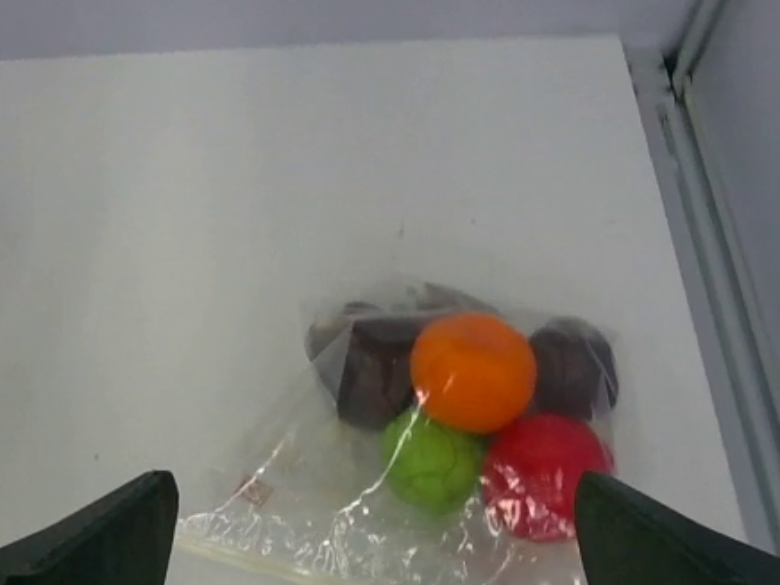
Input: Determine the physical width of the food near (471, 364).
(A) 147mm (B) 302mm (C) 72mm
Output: (C)
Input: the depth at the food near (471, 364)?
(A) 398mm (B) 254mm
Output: (A)
